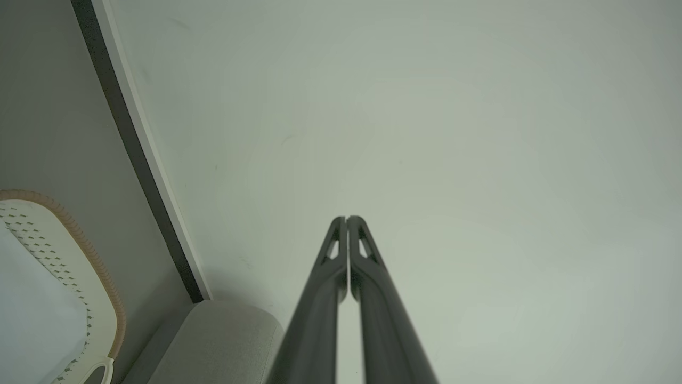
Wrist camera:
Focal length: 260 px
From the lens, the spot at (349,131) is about 21.4in away.
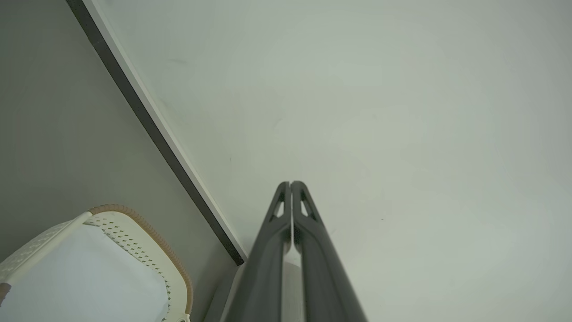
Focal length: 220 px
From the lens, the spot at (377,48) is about 18.2in away.
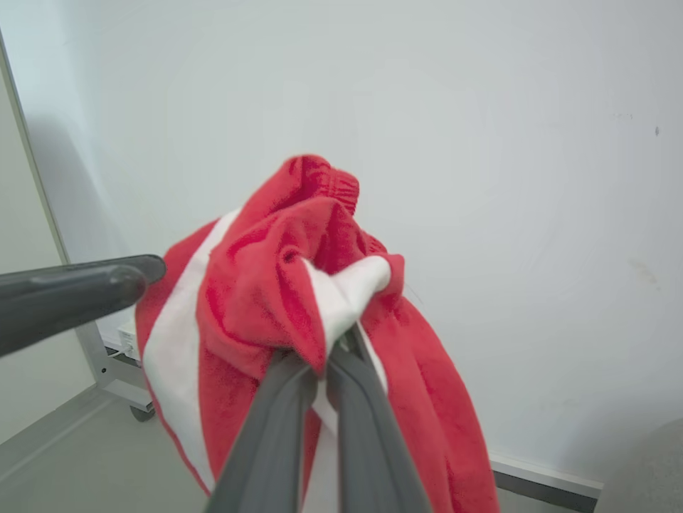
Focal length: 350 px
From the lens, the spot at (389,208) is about 21.3in away.
